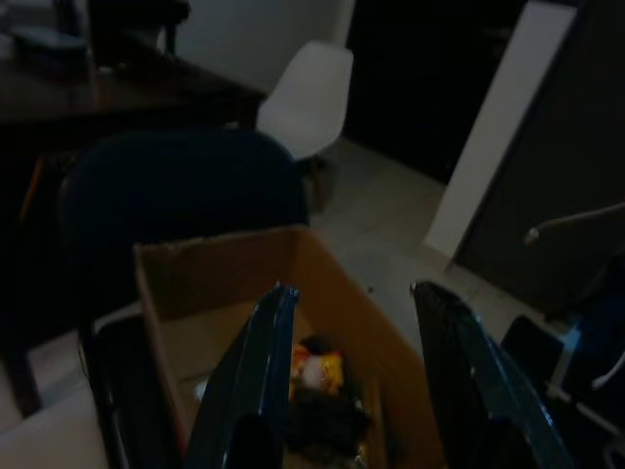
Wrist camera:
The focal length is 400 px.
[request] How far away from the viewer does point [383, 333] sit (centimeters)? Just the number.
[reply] 61.3
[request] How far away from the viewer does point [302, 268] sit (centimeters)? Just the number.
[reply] 79.6
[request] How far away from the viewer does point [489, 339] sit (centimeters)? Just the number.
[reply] 8.1
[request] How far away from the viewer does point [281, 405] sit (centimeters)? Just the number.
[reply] 8.1
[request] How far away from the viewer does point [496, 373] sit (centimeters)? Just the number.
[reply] 7.3
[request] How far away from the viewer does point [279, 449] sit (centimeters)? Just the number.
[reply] 7.5
